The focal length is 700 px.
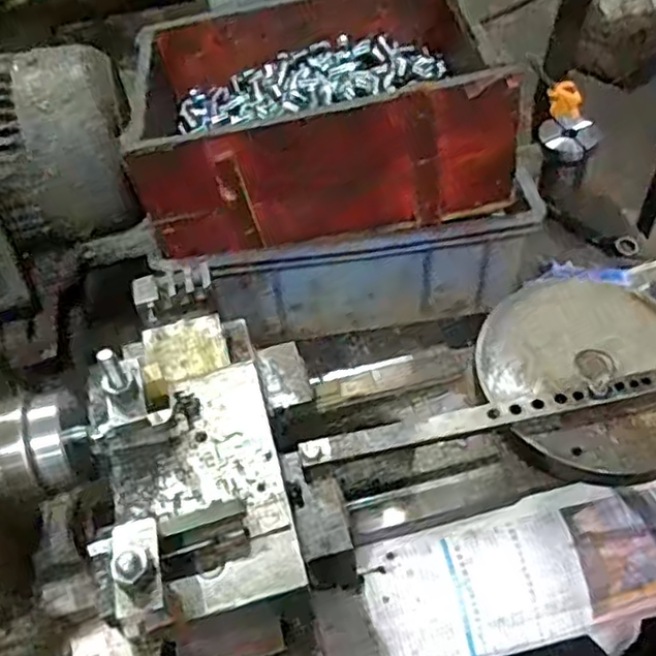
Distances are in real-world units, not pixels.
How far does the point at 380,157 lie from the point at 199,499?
356 mm

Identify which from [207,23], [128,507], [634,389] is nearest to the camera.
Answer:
[128,507]

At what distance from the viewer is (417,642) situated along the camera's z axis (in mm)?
579

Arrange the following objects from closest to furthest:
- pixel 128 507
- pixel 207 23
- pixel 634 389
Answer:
pixel 128 507 → pixel 634 389 → pixel 207 23

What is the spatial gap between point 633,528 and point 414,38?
55.5 cm

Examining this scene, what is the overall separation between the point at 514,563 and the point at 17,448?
40.3 cm

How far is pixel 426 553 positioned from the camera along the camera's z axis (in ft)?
1.96

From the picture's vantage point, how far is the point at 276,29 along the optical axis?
78.4cm

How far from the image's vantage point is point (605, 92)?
98.13 inches

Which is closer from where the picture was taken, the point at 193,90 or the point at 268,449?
the point at 268,449

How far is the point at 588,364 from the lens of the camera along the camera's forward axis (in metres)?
0.58

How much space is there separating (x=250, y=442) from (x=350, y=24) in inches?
20.64

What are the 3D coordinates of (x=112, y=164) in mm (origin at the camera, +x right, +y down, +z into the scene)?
(-208, -157, 671)

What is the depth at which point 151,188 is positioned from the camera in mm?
632

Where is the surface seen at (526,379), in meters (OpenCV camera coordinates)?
(0.163, 0.042, 0.578)

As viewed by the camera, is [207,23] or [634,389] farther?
[207,23]

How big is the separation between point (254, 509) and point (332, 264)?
0.35 meters

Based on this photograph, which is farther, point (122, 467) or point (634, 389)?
point (634, 389)

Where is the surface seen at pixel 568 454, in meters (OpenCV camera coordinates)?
(0.183, 0.096, 0.536)

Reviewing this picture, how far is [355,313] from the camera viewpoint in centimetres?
78.7

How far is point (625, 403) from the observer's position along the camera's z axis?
1.823ft

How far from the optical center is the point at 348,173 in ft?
2.20

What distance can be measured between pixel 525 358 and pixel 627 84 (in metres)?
2.24
